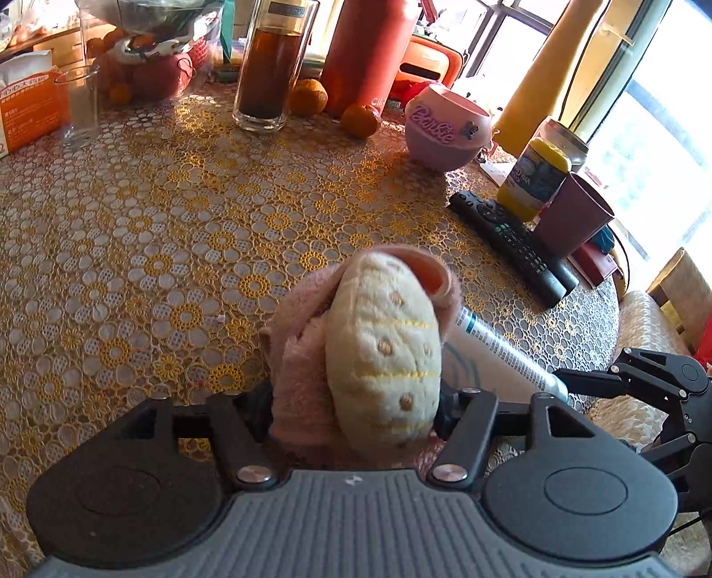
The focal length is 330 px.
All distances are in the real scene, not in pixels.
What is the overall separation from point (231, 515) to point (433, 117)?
1.246 feet

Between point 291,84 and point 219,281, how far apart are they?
0.819 feet

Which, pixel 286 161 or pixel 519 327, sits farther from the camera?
pixel 286 161

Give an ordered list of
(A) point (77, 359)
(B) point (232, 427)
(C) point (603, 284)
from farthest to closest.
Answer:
1. (C) point (603, 284)
2. (A) point (77, 359)
3. (B) point (232, 427)

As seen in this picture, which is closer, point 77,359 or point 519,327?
point 77,359

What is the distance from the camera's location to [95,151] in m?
0.236

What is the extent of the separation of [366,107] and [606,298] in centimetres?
42.8

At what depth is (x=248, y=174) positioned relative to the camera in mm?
277

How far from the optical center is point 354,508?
5.0cm

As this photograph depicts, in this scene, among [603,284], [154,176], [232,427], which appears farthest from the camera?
[603,284]

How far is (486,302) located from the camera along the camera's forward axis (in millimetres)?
273

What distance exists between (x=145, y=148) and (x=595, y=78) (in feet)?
4.060

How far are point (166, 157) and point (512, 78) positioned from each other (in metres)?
2.850

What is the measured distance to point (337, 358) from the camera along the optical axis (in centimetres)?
9.4

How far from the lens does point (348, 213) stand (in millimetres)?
284

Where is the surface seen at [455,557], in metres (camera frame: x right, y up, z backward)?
(0.016, -0.041, -0.038)

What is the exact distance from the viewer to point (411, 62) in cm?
44.9

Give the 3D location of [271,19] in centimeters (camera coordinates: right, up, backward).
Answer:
(-7.8, 26.4, -22.8)

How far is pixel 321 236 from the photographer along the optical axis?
255 mm

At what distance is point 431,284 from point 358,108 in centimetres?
32.9

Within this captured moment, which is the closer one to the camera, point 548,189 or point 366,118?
point 548,189

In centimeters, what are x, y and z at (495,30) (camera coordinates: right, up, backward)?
(116.2, 217.6, -187.3)

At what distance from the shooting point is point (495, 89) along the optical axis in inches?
85.19
